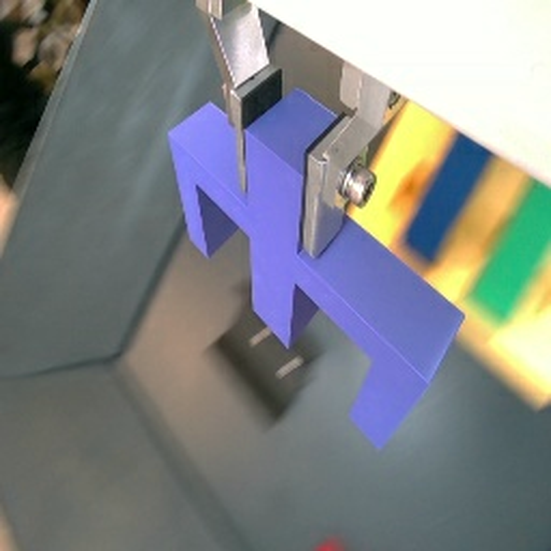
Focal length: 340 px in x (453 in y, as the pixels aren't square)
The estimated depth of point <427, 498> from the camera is 37 cm.
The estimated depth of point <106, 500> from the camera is 46 cm.
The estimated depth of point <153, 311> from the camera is 54 cm.
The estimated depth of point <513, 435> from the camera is 35 cm.
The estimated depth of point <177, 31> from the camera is 46 cm.
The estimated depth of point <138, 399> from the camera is 54 cm.
